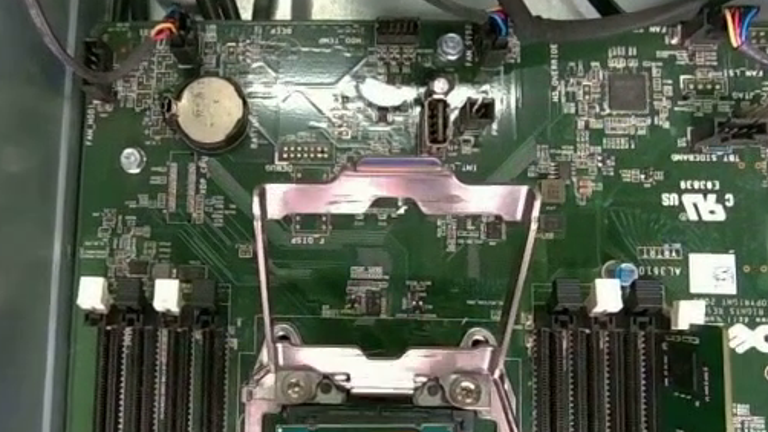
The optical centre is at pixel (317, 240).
Prompt: Camera-frame coordinates of the chip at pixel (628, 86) (x right, y down, z forward), in cm?
Response: (9.1, -4.5, 17.7)

